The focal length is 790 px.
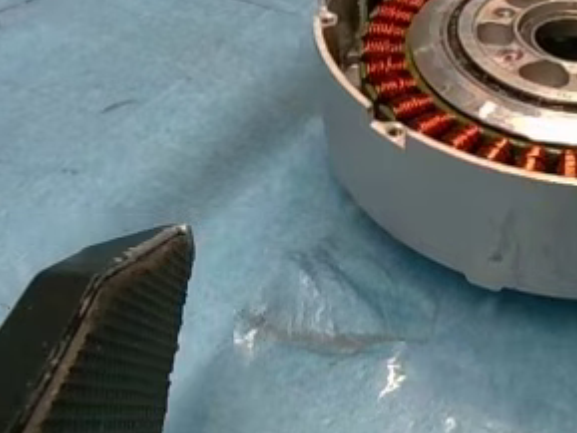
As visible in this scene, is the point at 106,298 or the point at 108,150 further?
the point at 108,150

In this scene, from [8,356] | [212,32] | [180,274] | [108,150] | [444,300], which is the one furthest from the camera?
[212,32]

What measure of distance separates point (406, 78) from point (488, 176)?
3.5 cm

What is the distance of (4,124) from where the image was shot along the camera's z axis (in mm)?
173

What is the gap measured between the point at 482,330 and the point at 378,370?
0.061 ft

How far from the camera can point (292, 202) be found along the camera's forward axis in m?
0.150

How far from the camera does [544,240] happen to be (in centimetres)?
10.9

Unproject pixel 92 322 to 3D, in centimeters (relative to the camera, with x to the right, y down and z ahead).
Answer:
(-1.8, 1.0, 7.6)

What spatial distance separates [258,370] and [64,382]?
5.7 centimetres

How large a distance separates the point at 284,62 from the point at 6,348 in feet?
0.399

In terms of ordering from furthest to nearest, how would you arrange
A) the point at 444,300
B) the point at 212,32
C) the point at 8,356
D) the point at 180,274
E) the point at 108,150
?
1. the point at 212,32
2. the point at 108,150
3. the point at 444,300
4. the point at 180,274
5. the point at 8,356

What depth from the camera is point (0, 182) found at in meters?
0.160

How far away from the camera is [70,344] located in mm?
74

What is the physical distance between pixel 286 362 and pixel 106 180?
0.187ft

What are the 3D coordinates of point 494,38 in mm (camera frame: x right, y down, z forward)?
(37, -32, 138)

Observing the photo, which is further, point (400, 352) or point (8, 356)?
point (400, 352)

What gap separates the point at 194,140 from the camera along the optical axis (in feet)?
0.542

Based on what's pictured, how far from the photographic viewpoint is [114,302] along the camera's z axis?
0.270 feet

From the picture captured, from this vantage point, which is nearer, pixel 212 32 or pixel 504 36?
pixel 504 36

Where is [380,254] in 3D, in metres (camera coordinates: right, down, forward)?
(0.017, 0.007, 0.139)

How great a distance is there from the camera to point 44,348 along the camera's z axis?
7.3cm

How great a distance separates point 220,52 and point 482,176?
9.8cm

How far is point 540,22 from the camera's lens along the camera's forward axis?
0.140 m
